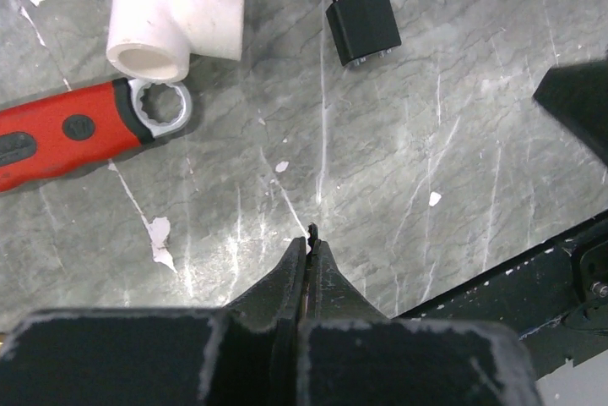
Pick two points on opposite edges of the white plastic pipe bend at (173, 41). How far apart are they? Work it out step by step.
Actual span ≈ 5.5 cm
Endpoints: (108, 41), (241, 41)
Apparent span = 241 − 108 = 133 px
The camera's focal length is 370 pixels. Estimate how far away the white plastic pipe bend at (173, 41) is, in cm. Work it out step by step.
Depth = focal length × actual span ÷ apparent span = 370 × 5.5 ÷ 133 = 15.3 cm
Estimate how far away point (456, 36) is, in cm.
22.6
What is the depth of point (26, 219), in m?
0.19
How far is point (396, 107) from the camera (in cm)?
22.8
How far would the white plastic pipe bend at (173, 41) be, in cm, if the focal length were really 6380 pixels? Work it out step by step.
Depth = focal length × actual span ÷ apparent span = 6380 × 5.5 ÷ 133 = 263.8 cm
